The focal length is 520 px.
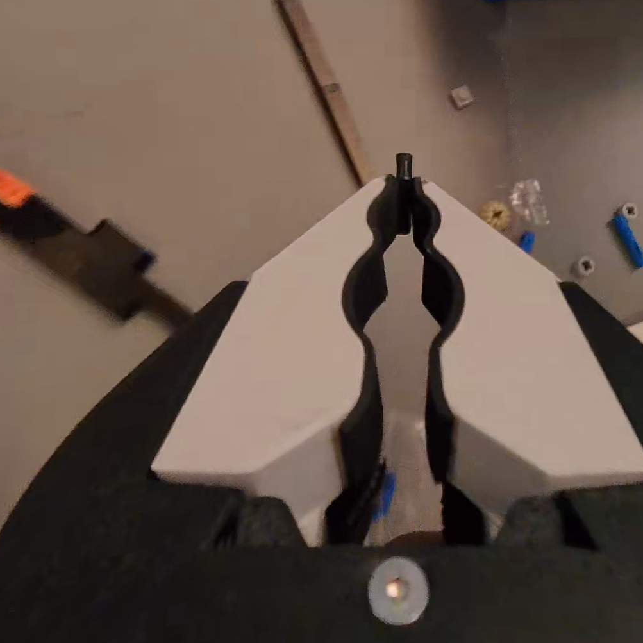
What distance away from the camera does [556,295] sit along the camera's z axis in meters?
0.09

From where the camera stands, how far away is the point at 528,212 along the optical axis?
0.672ft

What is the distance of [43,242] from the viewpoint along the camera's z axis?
0.20 metres

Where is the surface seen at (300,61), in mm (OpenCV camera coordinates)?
(-8, -112, 209)

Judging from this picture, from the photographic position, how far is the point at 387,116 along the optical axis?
0.21 meters

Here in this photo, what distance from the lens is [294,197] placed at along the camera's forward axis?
20.5 centimetres

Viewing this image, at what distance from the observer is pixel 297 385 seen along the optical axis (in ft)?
0.26

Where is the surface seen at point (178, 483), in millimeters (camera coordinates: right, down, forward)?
(-16, 18, 71)

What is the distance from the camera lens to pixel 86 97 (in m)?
0.21

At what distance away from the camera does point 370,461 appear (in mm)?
83

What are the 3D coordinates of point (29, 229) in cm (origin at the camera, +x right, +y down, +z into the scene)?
(-9.9, -3.5, 19.7)

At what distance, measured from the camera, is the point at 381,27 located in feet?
0.69
